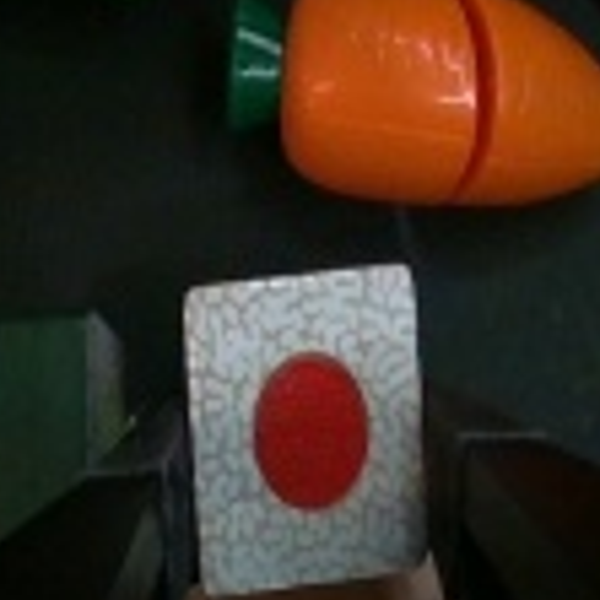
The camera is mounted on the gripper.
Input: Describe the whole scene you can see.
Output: A white block with a grey squiggly pattern and a red oval sits between dark gripper fingers. Beyond it, a shiny orange toy carrot with a green top lies on a dark surface. Part of a green object is visible at the left.
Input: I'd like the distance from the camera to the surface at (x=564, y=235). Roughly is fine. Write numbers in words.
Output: eighteen centimetres
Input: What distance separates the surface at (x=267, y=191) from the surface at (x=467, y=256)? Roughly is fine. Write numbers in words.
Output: four centimetres
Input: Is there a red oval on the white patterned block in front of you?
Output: Yes, there is.
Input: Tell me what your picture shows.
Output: It shows a patterned white block with a red oval between gripper fingers, with an orange toy carrot and part of a green object nearby on a dark surface.
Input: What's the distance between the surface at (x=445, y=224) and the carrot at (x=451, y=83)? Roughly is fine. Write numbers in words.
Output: three centimetres
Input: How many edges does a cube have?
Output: A cube has twelve edges.
